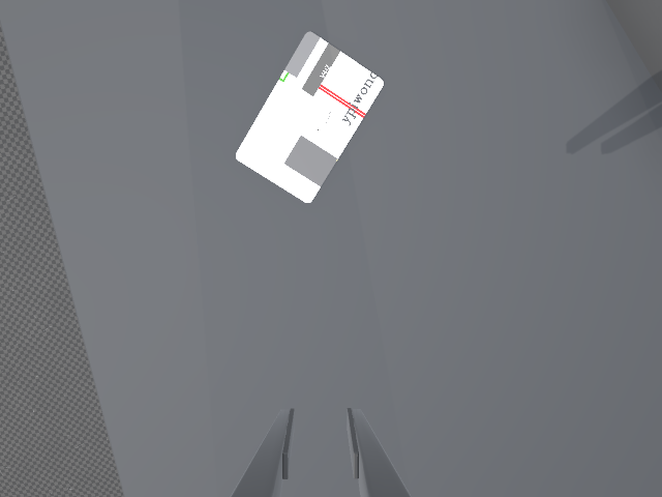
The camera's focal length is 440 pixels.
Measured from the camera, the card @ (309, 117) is 262 millimetres away.
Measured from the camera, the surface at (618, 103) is 266 millimetres away.
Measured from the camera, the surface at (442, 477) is 308 millimetres away.
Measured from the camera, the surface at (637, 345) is 293 millimetres away.
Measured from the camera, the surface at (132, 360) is 288 millimetres away.
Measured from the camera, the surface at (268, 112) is 261 millimetres away.
